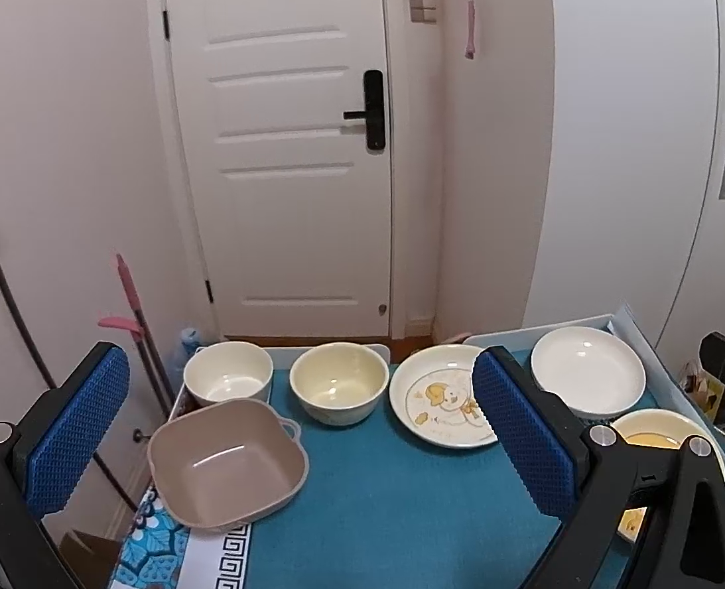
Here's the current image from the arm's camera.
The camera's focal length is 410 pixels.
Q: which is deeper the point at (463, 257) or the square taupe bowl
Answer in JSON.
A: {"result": "point at (463, 257)"}
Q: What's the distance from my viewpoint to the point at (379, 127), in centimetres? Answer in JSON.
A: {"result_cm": 113.9}
